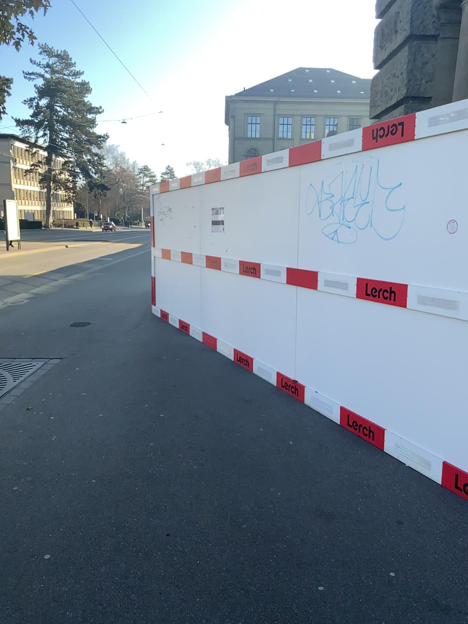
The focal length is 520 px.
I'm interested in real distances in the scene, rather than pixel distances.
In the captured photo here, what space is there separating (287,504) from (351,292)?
1588mm

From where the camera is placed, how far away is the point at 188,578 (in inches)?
87.2

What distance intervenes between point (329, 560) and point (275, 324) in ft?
8.77

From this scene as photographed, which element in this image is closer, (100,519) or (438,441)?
(100,519)

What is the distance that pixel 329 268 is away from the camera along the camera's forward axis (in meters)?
3.98

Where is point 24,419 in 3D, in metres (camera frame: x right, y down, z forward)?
(-1.63, 0.89, 4.05)

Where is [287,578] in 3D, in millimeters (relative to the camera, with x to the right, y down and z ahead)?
(233, 1163, 2211)

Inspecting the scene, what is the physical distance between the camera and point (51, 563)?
232cm

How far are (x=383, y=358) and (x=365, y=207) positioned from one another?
103 cm

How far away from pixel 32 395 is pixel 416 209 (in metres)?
3.49

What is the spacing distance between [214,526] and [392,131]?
2497mm

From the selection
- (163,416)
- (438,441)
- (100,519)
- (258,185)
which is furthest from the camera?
(258,185)

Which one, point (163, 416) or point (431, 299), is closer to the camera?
point (431, 299)

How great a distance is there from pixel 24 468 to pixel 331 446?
79.4 inches

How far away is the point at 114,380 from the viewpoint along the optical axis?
4855 mm

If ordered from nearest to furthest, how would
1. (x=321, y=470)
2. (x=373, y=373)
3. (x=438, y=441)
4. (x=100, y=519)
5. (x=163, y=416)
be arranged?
(x=100, y=519) < (x=438, y=441) < (x=321, y=470) < (x=373, y=373) < (x=163, y=416)

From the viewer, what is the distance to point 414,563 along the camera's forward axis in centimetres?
230

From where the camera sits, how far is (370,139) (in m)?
3.39

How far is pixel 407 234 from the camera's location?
315 centimetres

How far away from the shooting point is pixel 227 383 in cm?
482

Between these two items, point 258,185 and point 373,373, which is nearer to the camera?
point 373,373

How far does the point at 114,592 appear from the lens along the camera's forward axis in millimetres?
2129

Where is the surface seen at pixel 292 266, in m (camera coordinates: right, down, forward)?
(0.51, -0.34, 4.47)
